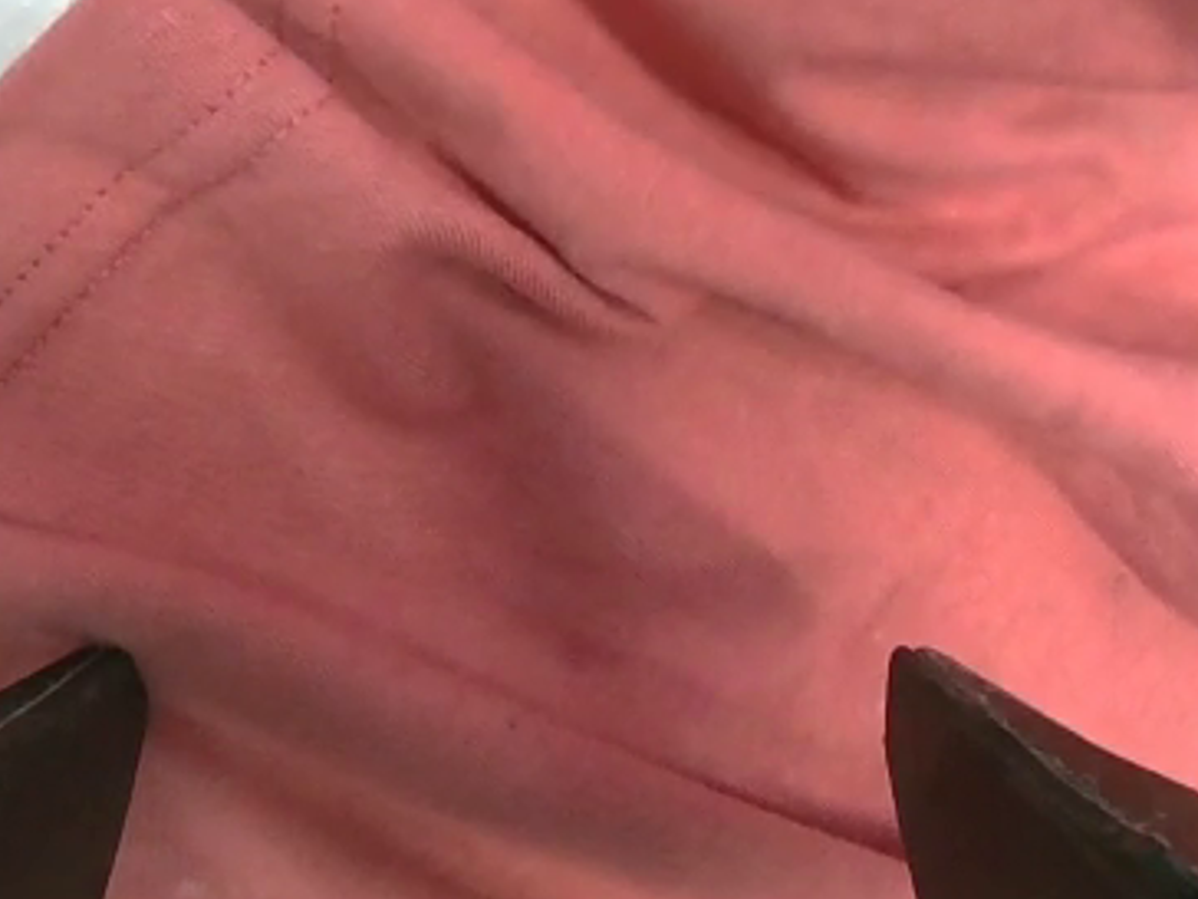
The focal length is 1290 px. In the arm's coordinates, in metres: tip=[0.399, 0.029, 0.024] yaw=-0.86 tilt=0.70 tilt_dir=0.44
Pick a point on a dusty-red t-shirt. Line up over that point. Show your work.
Dusty-red t-shirt: at (722, 182)
Where the gripper would land: (487, 642)
Gap right in the picture ≈ 0.025 m
Gap up in the picture ≈ 0.056 m
Picture right, in the arm's axes = (cos(yaw), sin(yaw)) = (cos(-0.86), sin(-0.86)) = (0.652, -0.758)
Picture up, in the arm's axes = (-sin(yaw), cos(yaw)) = (0.758, 0.652)
Move = gap right · picture right + gap up · picture up = 0.025 · (0.652, -0.758) + 0.056 · (0.758, 0.652) = (0.059, 0.018) m
Goal = tip + move = (0.399, 0.029) + (0.059, 0.018) = (0.458, 0.047) m
Distance to move = √(0.059² + 0.018²) = 0.062 m
Lined up before the move (within 0.02 m)? 0.062 ≥ 0.02, so no
